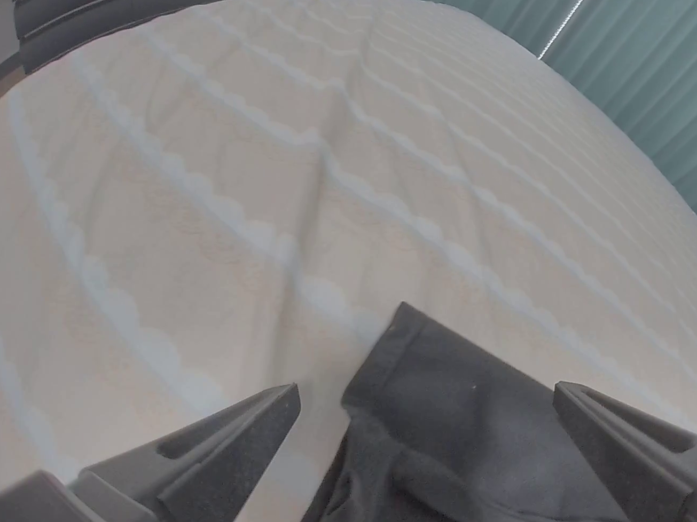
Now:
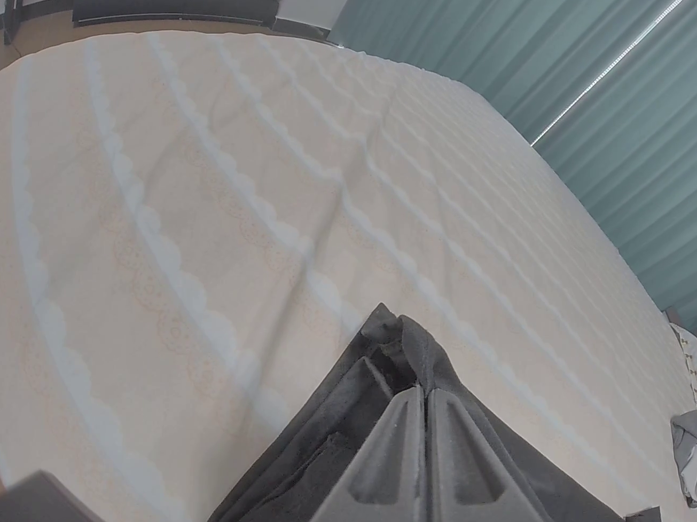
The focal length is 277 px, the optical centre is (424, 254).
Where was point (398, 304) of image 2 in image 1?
[426, 293]
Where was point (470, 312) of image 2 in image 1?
[517, 275]
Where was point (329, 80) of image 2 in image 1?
[289, 30]
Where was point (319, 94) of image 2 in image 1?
[278, 48]
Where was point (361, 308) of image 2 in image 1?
[380, 308]
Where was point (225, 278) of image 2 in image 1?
[195, 321]
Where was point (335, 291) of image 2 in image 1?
[340, 296]
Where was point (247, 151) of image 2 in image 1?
[197, 142]
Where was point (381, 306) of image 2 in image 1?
[403, 305]
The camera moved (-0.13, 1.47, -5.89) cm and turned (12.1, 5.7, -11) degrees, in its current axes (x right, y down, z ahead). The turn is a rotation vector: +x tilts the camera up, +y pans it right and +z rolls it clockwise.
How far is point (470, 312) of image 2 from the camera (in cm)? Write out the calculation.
In image 1: (517, 275)
Lens distortion: small
Corrected for the turn = (517, 275) rotated by (-12.1, -5.7, 11) degrees = (479, 349)
Disparity in y = 349 - 312 = 37 px
Pixels from centre = 349 - 254 = 95 px
Depth = (focal length · move down - pixels from centre · move ahead) / disparity = (277 · 1.47 - 95 · (-5.89)) / 37 = (407.19 - (-559.55)) / 37 = 966.74 / 37 = 26.1 cm
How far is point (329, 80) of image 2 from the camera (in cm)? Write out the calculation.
In image 1: (289, 30)
Lens distortion: too large to triangulate
Estimated depth ≈ 35.8 cm
